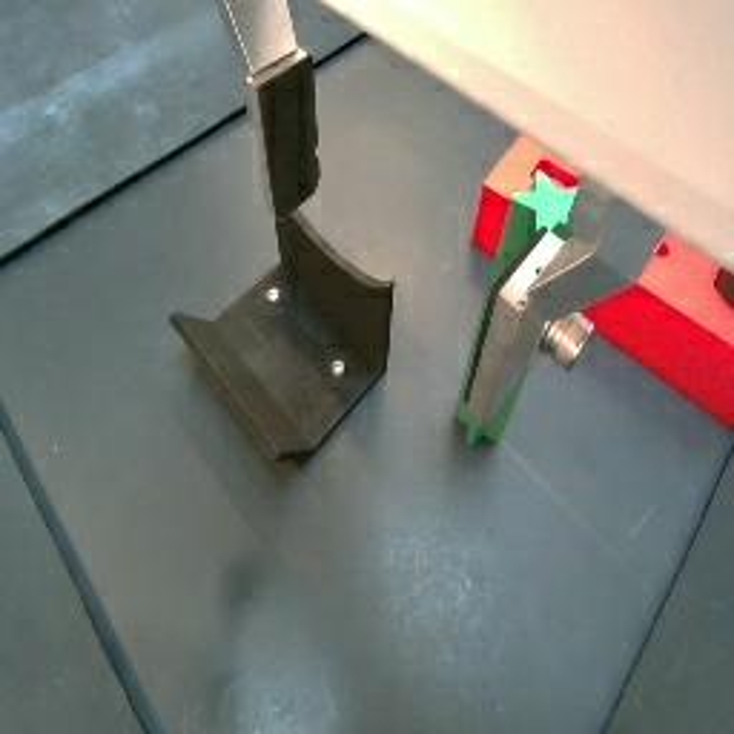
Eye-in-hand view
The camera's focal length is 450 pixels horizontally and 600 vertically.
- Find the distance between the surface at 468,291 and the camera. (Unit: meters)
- ~0.380 meters
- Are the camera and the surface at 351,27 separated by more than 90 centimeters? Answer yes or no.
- no
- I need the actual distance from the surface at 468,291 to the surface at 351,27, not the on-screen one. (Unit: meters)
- ~0.334 meters
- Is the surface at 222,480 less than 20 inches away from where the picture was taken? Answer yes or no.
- yes
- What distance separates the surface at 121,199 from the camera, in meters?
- ~0.427 meters
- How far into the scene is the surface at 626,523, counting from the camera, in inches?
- ~11.5 inches
